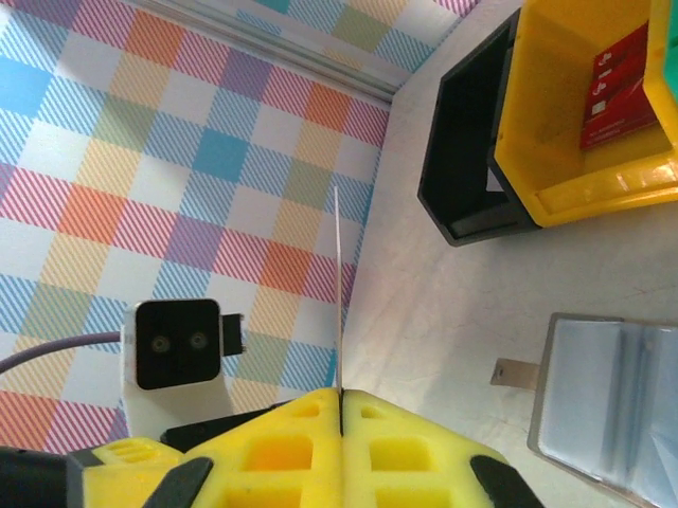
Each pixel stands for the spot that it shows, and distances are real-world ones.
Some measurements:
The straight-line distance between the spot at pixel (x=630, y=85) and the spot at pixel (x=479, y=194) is 6.5 inches.
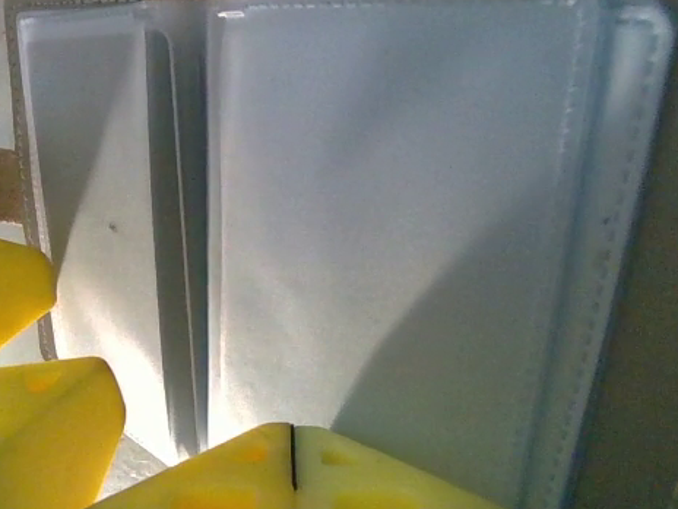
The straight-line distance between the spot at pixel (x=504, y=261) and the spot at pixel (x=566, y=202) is 0.4 inches.
